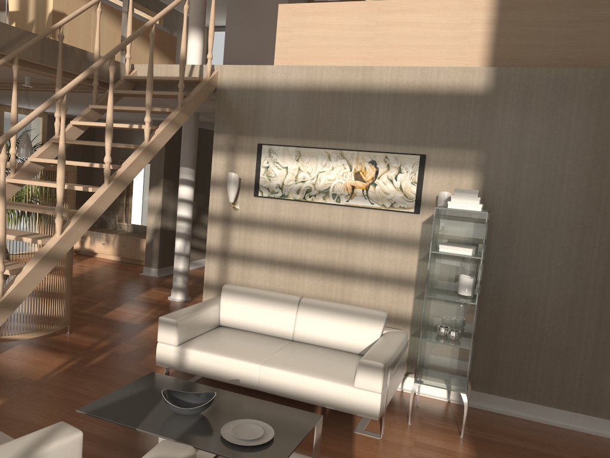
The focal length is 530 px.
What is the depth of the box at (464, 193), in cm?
379.1
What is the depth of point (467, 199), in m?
3.775
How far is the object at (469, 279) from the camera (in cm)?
386.2
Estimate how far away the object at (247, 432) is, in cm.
290.6
